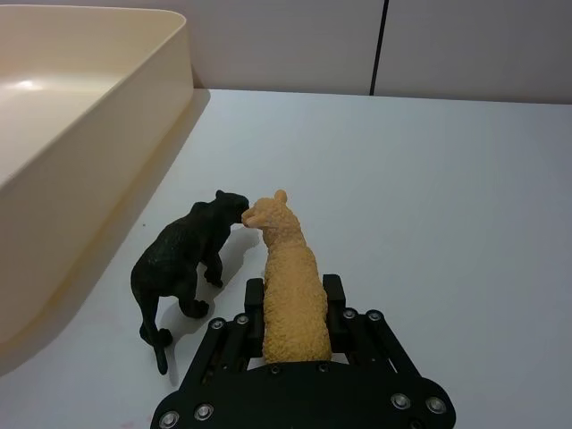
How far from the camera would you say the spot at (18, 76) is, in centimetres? 39.8 cm
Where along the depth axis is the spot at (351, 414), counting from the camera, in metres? 0.096 m
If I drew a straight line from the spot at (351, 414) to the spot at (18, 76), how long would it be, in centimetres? 49.3 cm
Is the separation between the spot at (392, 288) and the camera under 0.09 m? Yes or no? No
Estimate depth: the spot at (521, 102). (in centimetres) 39.7 cm
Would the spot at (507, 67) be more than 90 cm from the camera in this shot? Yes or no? No
